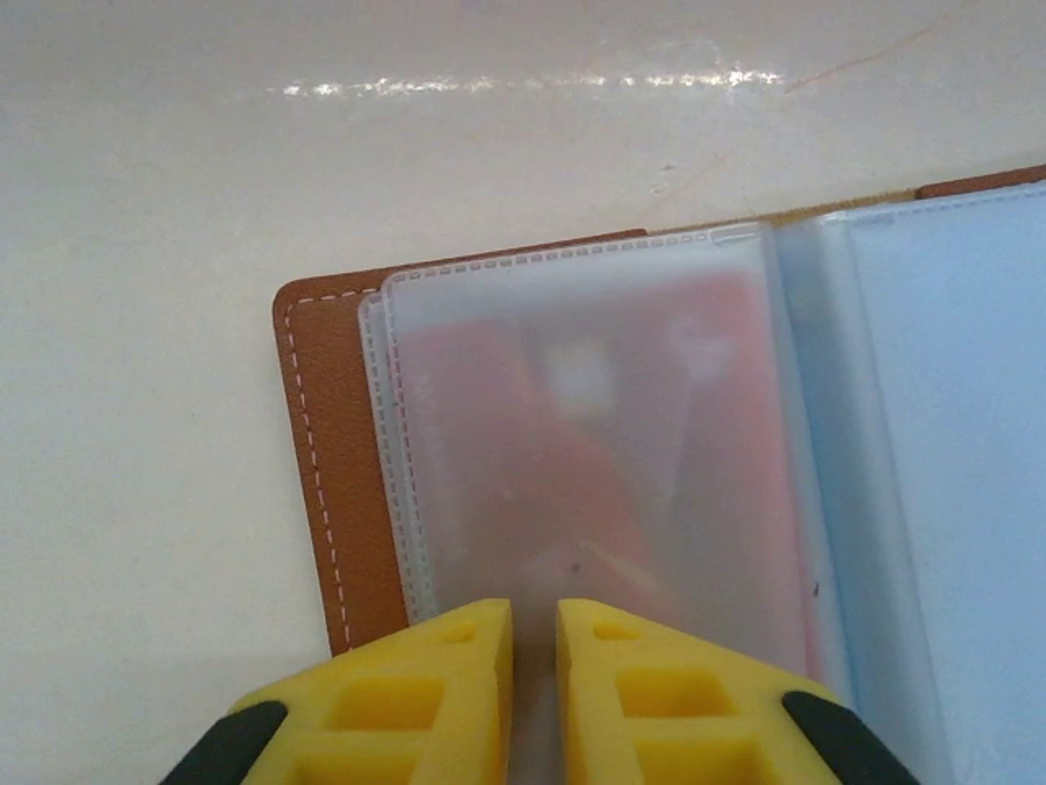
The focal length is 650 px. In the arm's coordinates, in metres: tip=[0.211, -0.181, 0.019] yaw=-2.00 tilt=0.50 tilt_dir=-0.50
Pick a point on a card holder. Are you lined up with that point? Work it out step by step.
Card holder: at (335, 491)
Spot straight below the gripper: (534, 630)
Gap right in the picture ~ -0.029 m
Gap up in the picture ~ 0.021 m
Picture right, in the arm's axes = (cos(yaw), sin(yaw)) = (cos(-2.00), sin(-2.00)) = (-0.416, -0.909)
Picture up, in the arm's axes = (-sin(yaw), cos(yaw)) = (0.909, -0.416)
Move = gap right * picture right + gap up * picture up = -0.029 * (-0.416, -0.909) + 0.021 * (0.909, -0.416) = (0.031, 0.018) m
New position = tip + move = (0.211, -0.181) + (0.031, 0.018) = (0.242, -0.163) m
Distance to move = sqrt(0.031**2 + 0.018**2) = 0.036 m
Lined up (within 0.02 m)? 0.036 >= 0.02, so no
